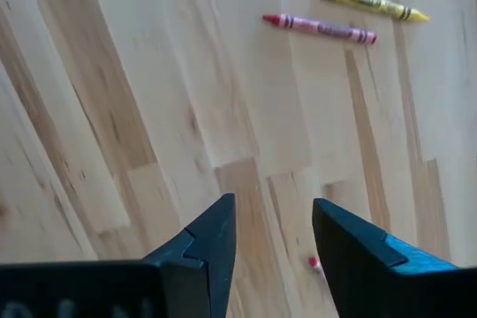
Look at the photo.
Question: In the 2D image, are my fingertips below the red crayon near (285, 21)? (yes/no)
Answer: yes

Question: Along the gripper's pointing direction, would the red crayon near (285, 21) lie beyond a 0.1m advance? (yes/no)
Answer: yes

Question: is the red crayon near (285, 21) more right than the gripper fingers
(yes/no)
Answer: yes

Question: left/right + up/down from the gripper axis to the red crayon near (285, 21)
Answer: 0.014m right, then 0.079m up

